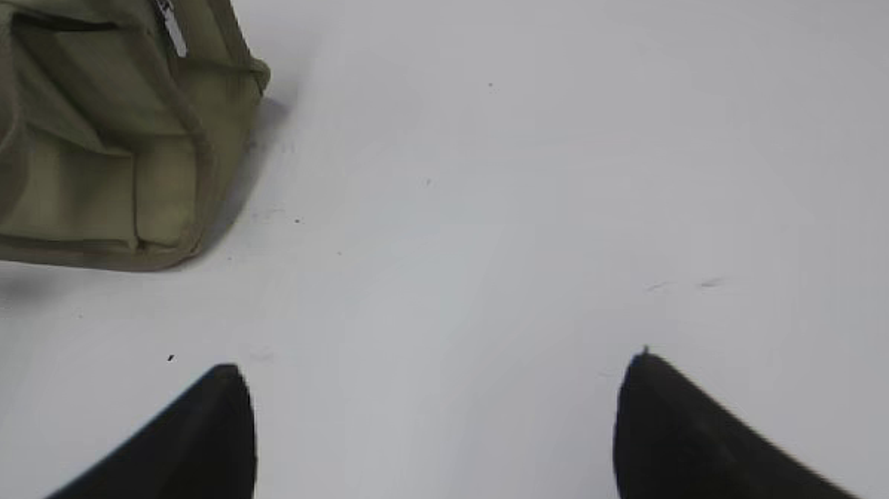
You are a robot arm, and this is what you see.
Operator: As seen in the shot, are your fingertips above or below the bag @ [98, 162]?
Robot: In the shot, the fingertips are below the bag @ [98, 162].
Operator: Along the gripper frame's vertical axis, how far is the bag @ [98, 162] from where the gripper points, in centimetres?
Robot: The up/down move of the end effector in its own frame that lines it up with the bag @ [98, 162] is 3.7 centimetres down.
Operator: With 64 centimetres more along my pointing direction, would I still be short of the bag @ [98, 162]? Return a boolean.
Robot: False
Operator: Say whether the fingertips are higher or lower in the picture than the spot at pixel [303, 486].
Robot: The fingertips are higher in the picture.
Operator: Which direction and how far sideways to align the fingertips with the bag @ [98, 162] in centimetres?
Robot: 17.4 centimetres left to line up with the bag @ [98, 162].
